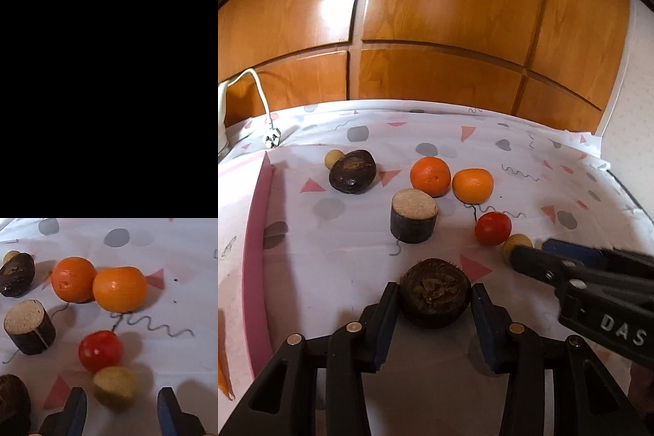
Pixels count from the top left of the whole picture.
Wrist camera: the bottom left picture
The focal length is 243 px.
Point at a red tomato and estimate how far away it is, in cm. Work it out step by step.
Location: (100, 350)
Edge pixels: (78, 359), (121, 342)
Size in the image = sqrt((121 - 78)^2 + (359 - 342)^2) = 46 px
Real size ≈ 2.9 cm
Distance = focal length * real size / size in the image = 243 * 2.9 / 46 = 15.3 cm
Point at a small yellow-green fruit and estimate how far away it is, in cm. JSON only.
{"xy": [113, 385], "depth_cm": 13.0}
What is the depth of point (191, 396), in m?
0.137
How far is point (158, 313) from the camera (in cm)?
18.5
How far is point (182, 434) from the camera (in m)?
0.081
